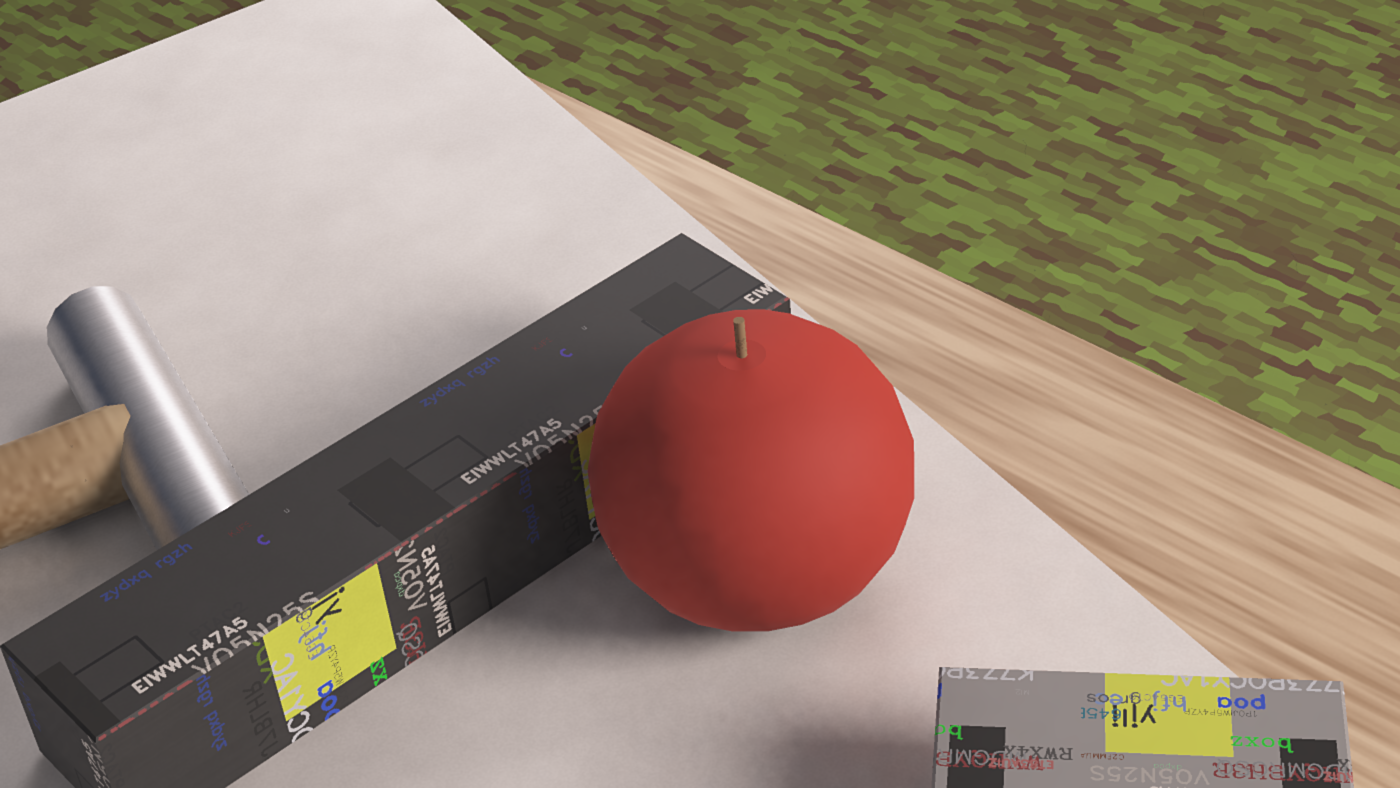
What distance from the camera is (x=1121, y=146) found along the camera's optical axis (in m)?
1.82

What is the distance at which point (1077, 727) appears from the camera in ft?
1.72

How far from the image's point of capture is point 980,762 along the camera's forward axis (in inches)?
20.46

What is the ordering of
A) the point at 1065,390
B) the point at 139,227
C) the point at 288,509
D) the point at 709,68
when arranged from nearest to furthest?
the point at 288,509, the point at 1065,390, the point at 139,227, the point at 709,68

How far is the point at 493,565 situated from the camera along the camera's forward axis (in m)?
0.59

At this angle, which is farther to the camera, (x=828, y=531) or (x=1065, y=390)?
(x=1065, y=390)

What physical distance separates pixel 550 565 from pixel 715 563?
0.07 meters

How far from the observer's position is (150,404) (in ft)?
2.08

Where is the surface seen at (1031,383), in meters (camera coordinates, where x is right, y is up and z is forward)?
(0.088, 0.003, 0.652)

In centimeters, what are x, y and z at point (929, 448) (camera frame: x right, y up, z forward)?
(6.0, -1.4, 63.6)

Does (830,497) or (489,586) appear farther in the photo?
(489,586)

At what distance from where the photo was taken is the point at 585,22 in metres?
2.01

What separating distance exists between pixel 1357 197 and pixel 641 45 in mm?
582

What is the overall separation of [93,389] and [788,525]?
0.683 feet

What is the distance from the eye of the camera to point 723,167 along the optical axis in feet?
6.03

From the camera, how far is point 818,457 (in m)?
0.55

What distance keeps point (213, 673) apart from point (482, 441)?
9.0 centimetres
